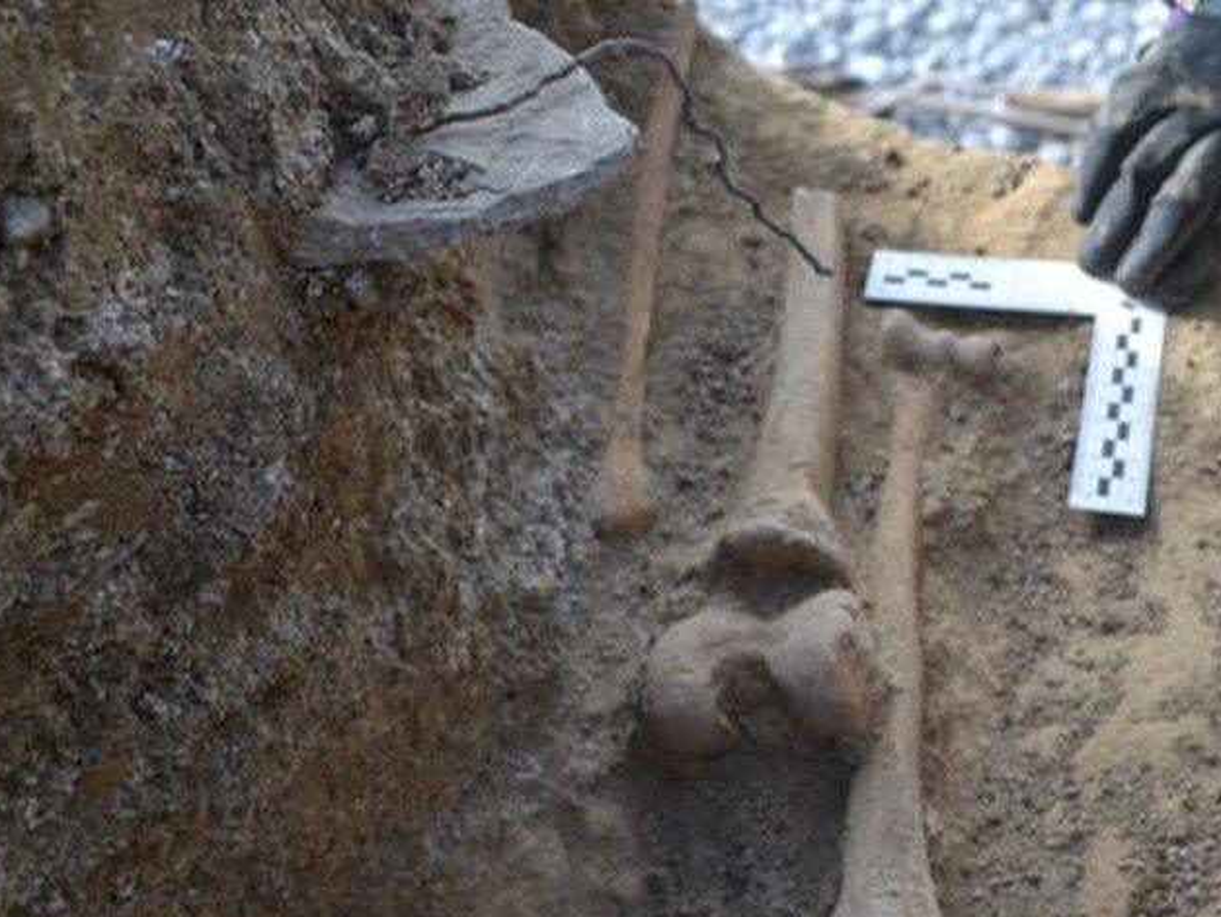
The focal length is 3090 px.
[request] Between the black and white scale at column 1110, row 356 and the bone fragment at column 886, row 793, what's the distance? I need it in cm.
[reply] 26.1 cm
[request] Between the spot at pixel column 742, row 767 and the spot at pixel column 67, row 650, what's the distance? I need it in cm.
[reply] 27.1 cm
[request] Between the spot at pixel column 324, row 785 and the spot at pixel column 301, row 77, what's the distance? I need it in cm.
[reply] 23.7 cm
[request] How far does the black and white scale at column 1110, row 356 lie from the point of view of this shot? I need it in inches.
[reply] 49.6 in
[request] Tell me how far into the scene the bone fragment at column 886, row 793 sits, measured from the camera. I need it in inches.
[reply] 42.5 in
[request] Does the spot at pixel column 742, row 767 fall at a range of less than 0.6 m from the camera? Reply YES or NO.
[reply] NO
